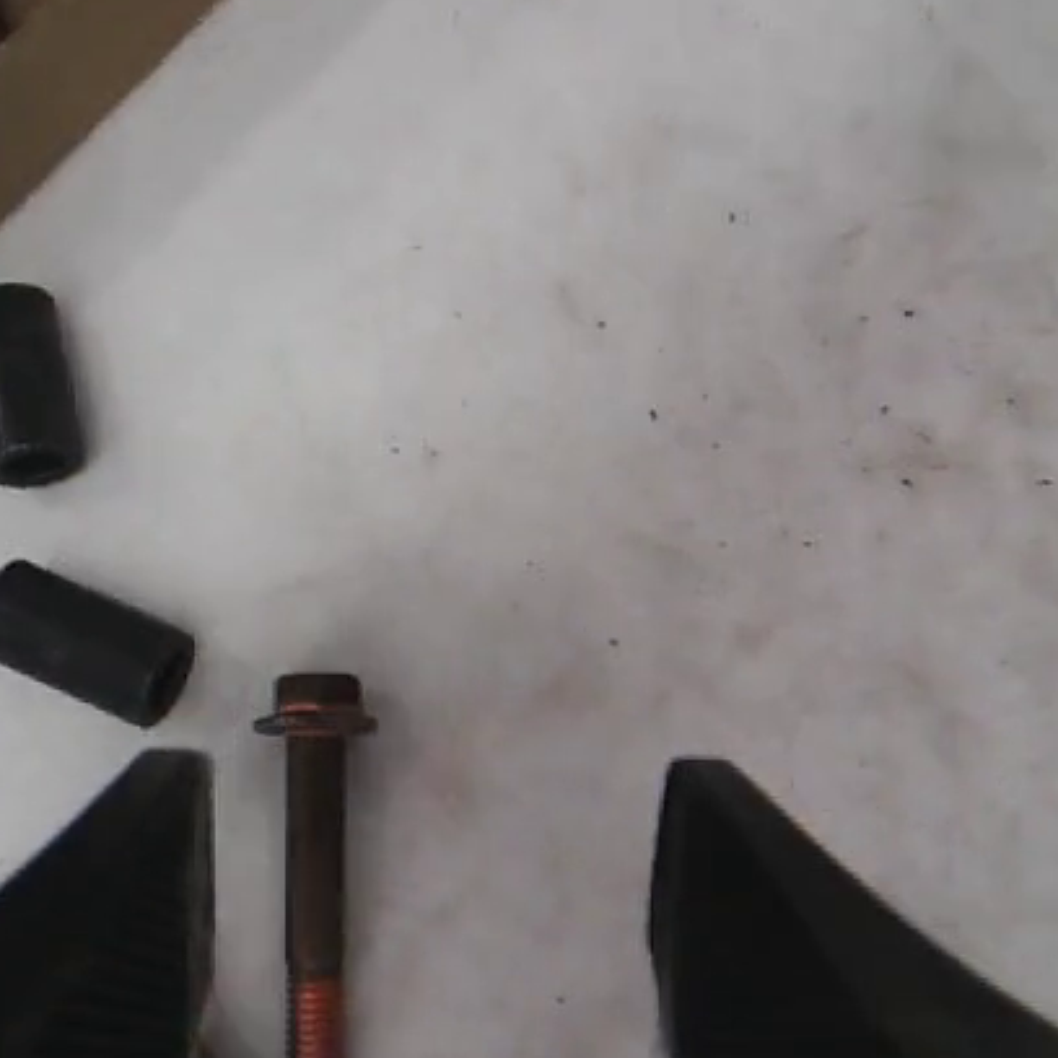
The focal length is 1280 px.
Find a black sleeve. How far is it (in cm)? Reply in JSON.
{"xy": [86, 641], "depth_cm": 21.2}
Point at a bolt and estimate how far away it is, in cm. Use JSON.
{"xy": [315, 950], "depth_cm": 20.0}
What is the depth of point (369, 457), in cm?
23.7
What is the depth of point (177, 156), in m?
0.262
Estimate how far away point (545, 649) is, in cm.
22.3
